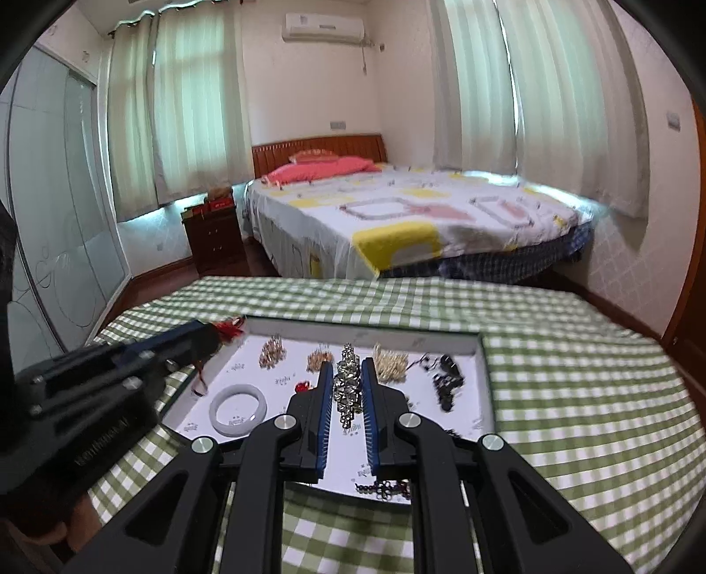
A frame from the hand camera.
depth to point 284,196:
1.23 m
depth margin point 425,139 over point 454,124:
0.45 m
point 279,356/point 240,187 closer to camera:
Point 279,356
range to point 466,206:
0.81 m
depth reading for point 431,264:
0.61 m
